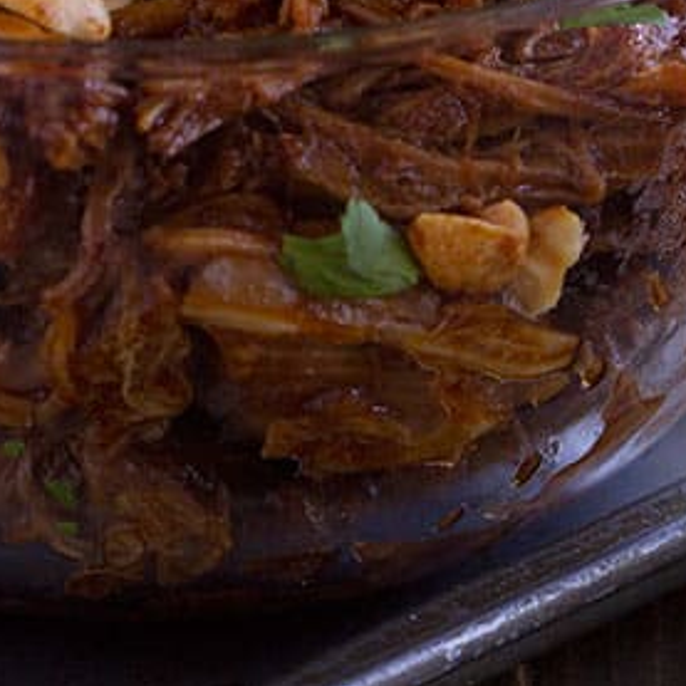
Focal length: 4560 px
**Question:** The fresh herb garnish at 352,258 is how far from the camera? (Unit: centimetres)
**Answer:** about 41.4 cm

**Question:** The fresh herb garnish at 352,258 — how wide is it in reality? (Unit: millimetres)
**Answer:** about 12 mm

